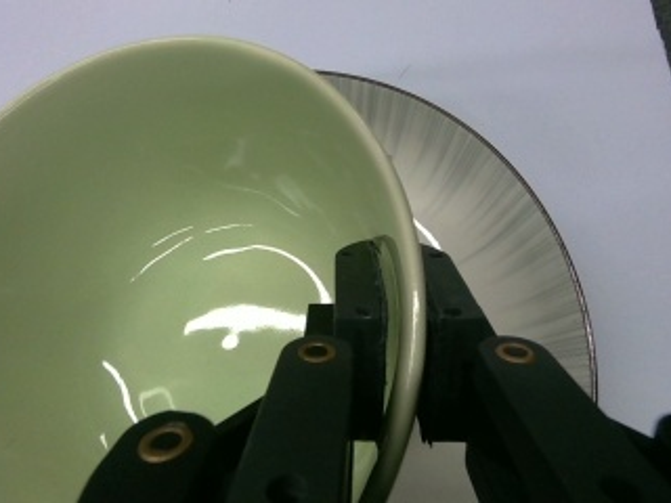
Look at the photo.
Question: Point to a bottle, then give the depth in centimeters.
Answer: This photo doesn't show any bottle.

